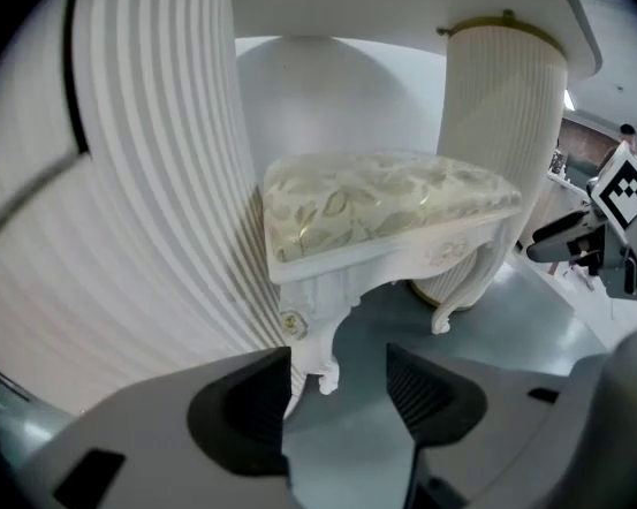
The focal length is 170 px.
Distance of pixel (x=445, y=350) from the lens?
Roughly 35 cm.
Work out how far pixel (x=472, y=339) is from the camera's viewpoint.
Approximately 35 cm.
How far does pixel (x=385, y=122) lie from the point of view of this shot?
The camera is 52 cm from pixel (x=385, y=122).
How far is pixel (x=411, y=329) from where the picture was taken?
42 cm from the camera.
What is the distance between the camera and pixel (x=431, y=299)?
It's 44 cm away.
